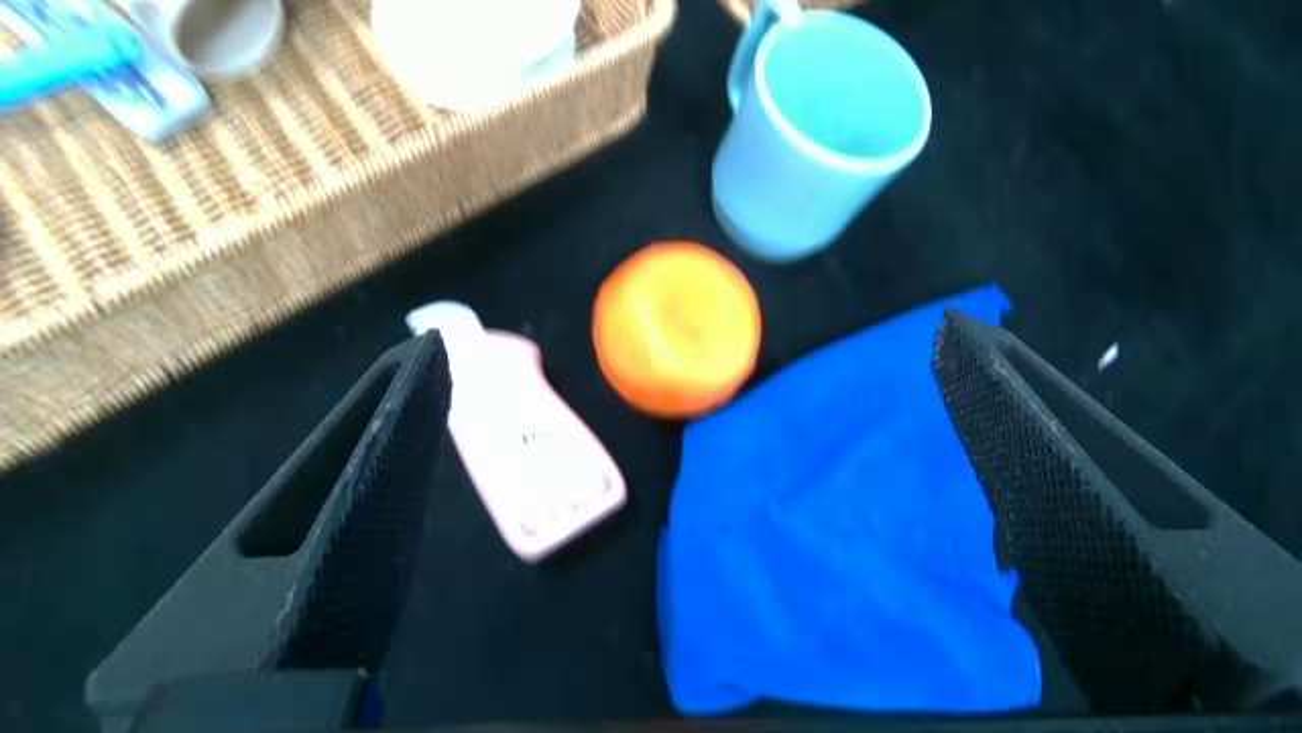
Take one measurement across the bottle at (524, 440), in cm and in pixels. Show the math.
Physical size ≈ 11.6 cm
Edge pixels: (446, 302), (579, 535)
Size in pixels = √((579 - 446)² + (535 - 302)²) = 268 px
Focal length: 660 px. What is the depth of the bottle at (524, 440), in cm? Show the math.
Depth = focal length · physical size / size in pixels = 660 · 11.6 / 268 = 28.6 cm
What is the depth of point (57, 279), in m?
0.276
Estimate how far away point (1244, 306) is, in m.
0.398
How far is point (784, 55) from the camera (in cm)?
28.7
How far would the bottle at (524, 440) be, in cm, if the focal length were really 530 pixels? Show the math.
Depth = focal length · physical size / size in pixels = 530 · 11.6 / 268 = 22.9 cm
